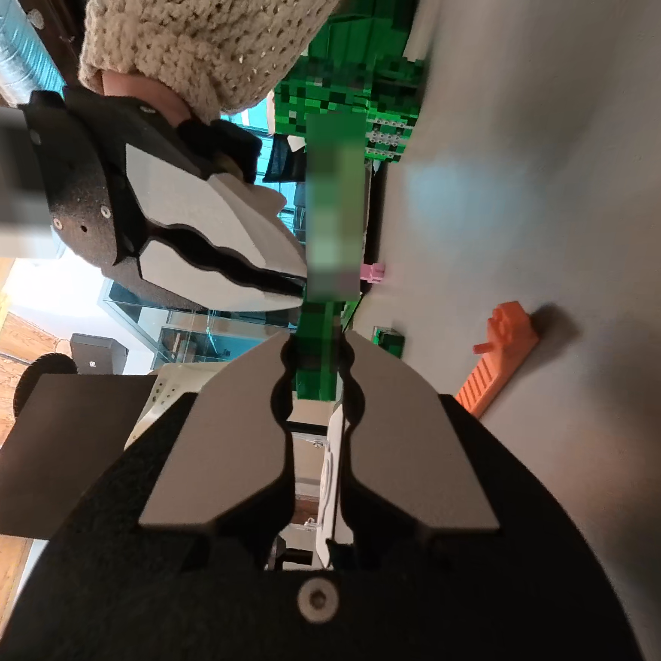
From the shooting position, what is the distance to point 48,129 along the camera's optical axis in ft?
0.503

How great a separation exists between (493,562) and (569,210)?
0.116 metres

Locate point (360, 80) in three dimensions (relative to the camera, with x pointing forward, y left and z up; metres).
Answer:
(0.363, -0.026, 0.239)

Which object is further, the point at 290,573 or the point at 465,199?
the point at 465,199

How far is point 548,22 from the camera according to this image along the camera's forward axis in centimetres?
16.1

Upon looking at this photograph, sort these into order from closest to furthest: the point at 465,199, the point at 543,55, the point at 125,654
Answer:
1. the point at 125,654
2. the point at 543,55
3. the point at 465,199

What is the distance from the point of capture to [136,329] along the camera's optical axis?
11.104ft

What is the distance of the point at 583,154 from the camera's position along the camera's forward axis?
0.124 metres

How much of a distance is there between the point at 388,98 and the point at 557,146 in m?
0.279

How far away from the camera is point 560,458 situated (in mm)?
105

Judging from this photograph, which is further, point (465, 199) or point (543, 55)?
point (465, 199)

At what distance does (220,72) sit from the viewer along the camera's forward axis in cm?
21.7

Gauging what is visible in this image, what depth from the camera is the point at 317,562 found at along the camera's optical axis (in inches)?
21.18

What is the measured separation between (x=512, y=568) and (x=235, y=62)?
27.4 centimetres

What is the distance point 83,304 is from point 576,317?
3.398 meters

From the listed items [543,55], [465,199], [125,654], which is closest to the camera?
[125,654]

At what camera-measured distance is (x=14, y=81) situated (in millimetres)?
2253

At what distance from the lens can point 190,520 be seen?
0.059 meters

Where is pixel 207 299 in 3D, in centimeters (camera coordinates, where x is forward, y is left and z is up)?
(17.3, 6.3, 1.4)

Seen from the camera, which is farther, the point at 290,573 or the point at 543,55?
the point at 543,55

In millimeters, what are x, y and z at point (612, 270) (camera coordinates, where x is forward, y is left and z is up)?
(102, -77, 16)

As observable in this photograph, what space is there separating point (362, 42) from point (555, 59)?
0.438m

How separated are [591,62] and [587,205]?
0.052 metres
